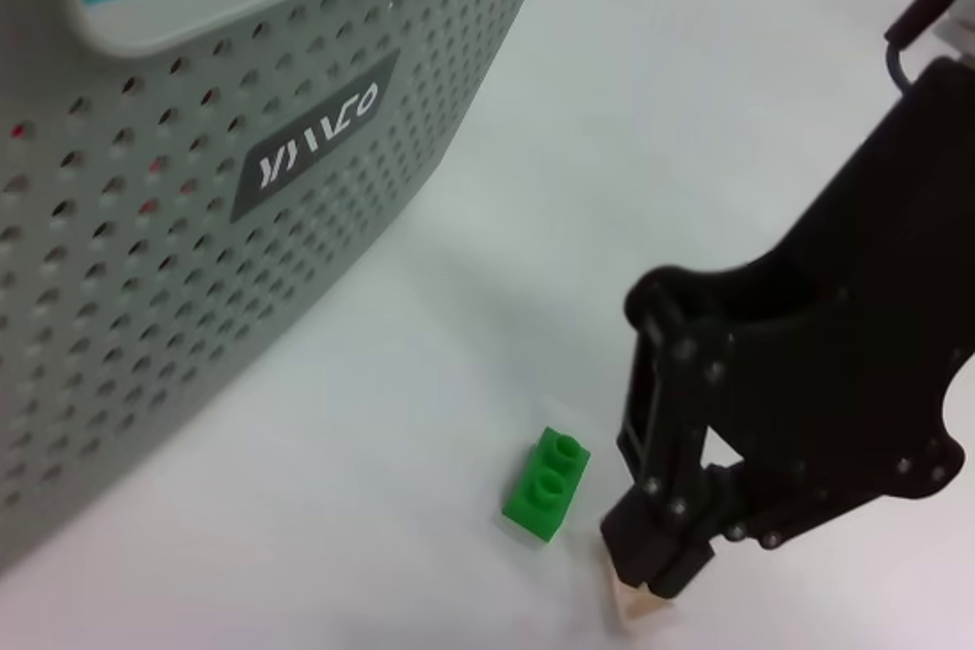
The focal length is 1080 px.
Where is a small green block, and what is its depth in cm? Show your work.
Location: (548, 481)
Endpoints: (523, 530), (572, 439)
Apparent span = sqrt((572 - 523)^2 + (530 - 439)^2) = 103 px
Real span ≈ 3.1 cm
Depth = focal length * real span / apparent span = 1080 * 3.1 / 103 = 32.5 cm
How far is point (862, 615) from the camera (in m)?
0.32
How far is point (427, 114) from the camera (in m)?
0.31
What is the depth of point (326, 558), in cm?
27.8
